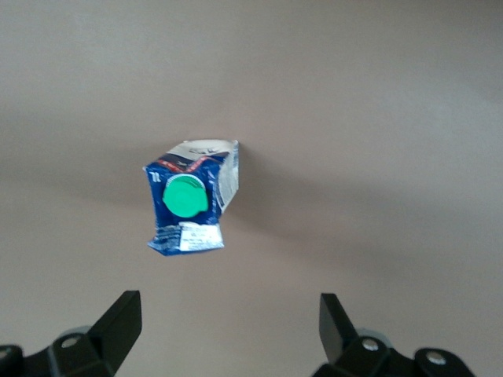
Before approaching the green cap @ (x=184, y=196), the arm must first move 4.2 centimeters to the left and 4.5 centimeters up.
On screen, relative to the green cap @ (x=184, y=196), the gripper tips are lower.
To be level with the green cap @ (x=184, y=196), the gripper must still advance 7.9 centimeters.
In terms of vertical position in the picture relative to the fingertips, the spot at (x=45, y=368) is further down.
